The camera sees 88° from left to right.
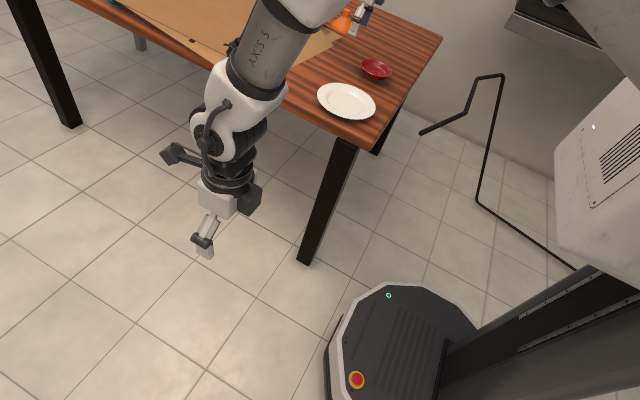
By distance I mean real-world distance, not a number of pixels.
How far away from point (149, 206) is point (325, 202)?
2.777 feet

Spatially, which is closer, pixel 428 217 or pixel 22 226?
pixel 22 226

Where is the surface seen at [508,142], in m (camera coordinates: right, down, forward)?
(1.299, -0.396, 2.283)

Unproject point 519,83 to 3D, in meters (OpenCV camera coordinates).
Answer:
(1.224, -0.715, 2.032)

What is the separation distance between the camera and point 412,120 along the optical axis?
2402 mm

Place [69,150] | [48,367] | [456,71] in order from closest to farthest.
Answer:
[48,367] < [69,150] < [456,71]

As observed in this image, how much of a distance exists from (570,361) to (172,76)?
2312 mm

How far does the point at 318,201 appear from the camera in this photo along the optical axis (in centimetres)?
114.5

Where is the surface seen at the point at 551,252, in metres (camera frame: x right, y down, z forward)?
(1.267, 0.287, 1.814)

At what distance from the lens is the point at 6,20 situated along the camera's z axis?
2.09 meters

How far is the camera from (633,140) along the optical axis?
0.40 m

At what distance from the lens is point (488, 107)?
2.20 metres

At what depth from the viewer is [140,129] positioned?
5.748ft

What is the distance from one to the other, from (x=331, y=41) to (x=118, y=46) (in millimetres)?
1720

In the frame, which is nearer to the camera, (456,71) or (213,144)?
(213,144)

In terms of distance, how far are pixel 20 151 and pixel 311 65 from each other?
4.627 feet

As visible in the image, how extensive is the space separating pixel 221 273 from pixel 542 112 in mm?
2113

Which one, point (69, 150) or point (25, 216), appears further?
point (69, 150)

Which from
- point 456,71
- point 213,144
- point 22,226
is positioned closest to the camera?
point 213,144

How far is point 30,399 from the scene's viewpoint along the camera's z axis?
97.3 cm

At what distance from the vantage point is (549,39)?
1301 mm

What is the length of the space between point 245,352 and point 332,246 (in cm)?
59.0

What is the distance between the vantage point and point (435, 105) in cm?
234.9
